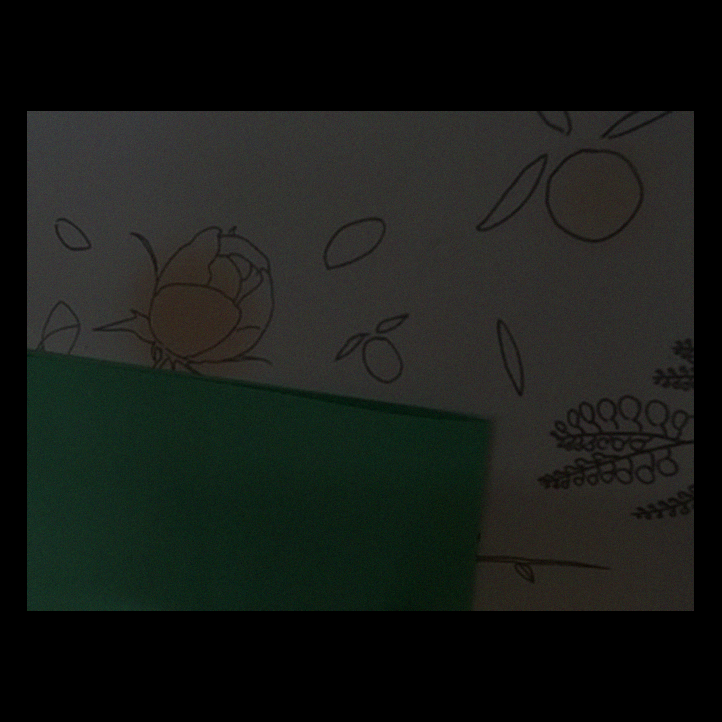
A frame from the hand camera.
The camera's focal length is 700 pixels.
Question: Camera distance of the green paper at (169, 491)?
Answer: 9.5 centimetres.

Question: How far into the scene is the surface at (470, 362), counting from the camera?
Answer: 8.0 centimetres.

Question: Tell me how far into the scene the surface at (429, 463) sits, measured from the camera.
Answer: 8.4 centimetres.

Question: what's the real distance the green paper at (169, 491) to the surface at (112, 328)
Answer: 2.4 centimetres.

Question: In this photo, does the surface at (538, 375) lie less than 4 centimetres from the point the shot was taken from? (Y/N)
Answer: N.

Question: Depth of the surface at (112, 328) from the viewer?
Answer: 9.3 centimetres.

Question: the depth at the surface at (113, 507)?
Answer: 9.8 centimetres.

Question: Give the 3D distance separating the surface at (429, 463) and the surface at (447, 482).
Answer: 0.3 centimetres.

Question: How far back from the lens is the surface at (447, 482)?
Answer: 8.4 centimetres.

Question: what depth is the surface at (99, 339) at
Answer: 9.4 centimetres.

